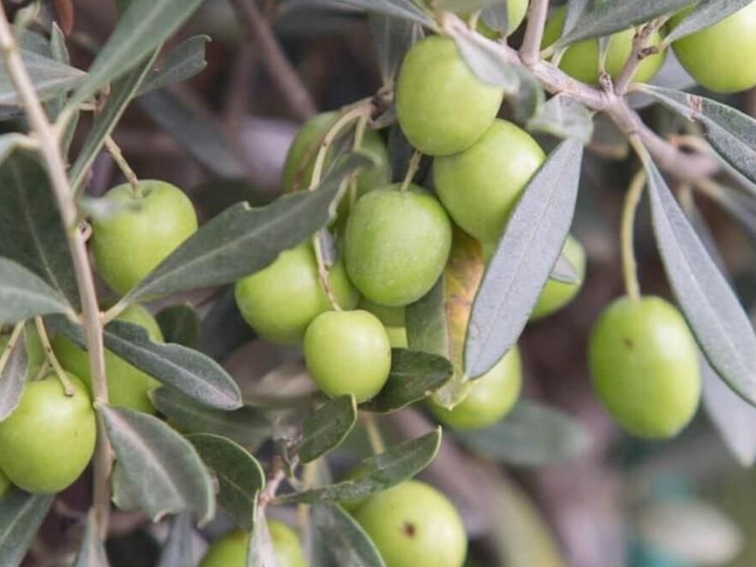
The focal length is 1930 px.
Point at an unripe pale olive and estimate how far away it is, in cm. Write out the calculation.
Position in the image: (645, 365)
Endpoints: (627, 297), (665, 438)
Apparent span = sqrt((665 - 627)^2 + (438 - 297)^2) = 146 px
True span ≈ 2.5 cm
Depth = focal length * true span / apparent span = 1930 * 2.5 / 146 = 33.0 cm
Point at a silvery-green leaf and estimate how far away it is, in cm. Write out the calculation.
Position in the image: (246, 235)
Endpoints: (123, 300), (366, 162)
Apparent span = sqrt((366 - 123)^2 + (300 - 162)^2) = 279 px
True span ≈ 3.9 cm
Depth = focal length * true span / apparent span = 1930 * 3.9 / 279 = 27.0 cm
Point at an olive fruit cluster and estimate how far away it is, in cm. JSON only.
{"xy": [396, 537], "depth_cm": 32.4}
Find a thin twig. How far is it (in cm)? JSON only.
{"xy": [269, 48], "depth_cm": 35.9}
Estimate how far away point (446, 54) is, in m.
0.27
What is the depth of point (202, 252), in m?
0.27
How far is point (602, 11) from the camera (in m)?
0.28
